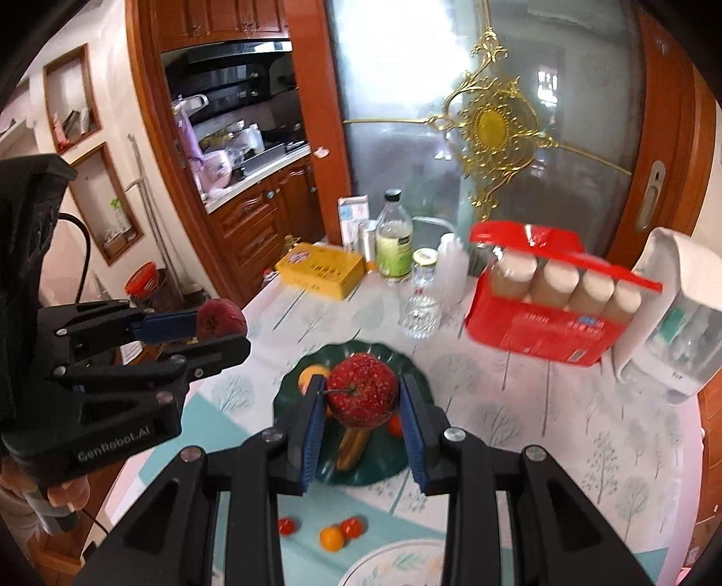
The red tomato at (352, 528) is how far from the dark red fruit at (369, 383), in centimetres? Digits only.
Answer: 29.1
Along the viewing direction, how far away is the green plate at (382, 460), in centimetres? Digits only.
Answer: 33.9
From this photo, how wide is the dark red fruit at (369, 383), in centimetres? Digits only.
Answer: 2.9
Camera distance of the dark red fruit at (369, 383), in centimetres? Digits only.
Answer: 10.8
